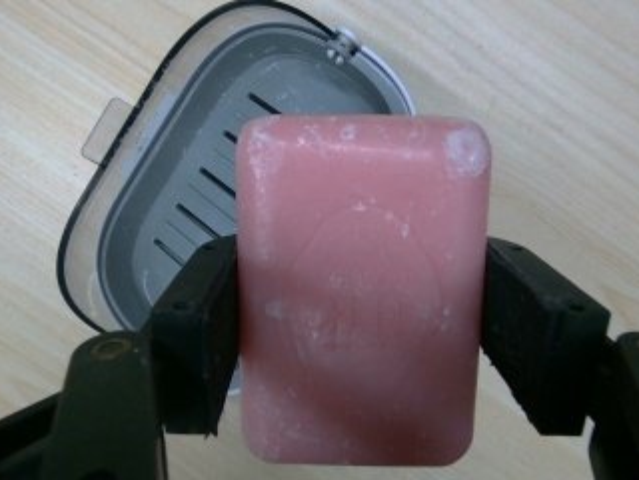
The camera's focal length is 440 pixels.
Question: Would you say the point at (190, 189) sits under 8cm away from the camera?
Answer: No

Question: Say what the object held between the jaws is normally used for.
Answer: Washing hands or body

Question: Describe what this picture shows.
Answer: A black gripper holds a worn pink bar of soap above an open grey soap dish with a clear lid, on a pale wood-grain surface.

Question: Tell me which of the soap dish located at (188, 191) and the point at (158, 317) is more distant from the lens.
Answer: the soap dish located at (188, 191)

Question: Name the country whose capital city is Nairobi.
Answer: Kenya

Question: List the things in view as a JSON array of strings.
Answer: ["pink soap bar", "grey slotted soap dish with clear lid", "black gripper jaws", "pale wood-grain surface"]

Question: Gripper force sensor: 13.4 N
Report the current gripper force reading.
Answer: 13.4 N

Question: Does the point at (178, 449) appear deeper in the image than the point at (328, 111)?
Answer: Yes

